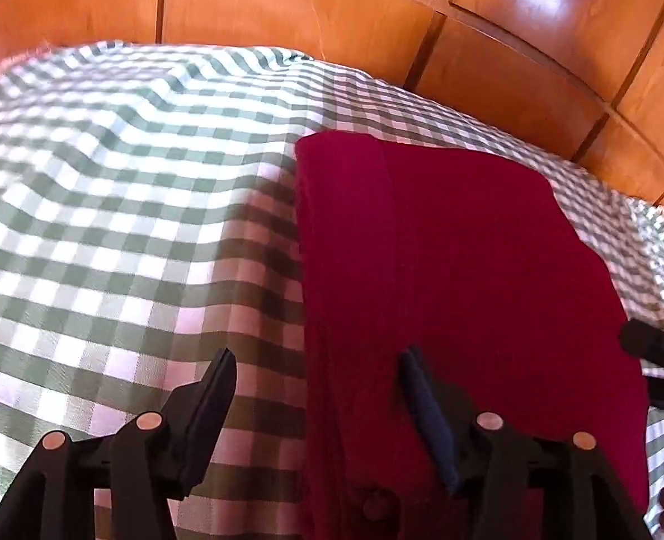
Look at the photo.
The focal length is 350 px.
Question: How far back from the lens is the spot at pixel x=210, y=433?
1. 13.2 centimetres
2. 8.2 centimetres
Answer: 2. 8.2 centimetres

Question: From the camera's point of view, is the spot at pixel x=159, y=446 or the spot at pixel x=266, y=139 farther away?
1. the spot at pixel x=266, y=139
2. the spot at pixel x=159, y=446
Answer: 1. the spot at pixel x=266, y=139

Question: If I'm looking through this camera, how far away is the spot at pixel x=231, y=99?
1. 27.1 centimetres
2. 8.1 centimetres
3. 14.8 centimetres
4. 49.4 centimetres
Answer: 1. 27.1 centimetres

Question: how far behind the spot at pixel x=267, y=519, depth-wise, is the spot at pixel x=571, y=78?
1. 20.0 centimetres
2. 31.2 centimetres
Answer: 2. 31.2 centimetres

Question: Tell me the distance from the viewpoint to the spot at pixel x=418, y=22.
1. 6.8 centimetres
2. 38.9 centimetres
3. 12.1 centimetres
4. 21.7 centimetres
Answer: 2. 38.9 centimetres

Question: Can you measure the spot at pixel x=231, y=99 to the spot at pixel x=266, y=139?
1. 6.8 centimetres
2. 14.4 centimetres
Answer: 1. 6.8 centimetres

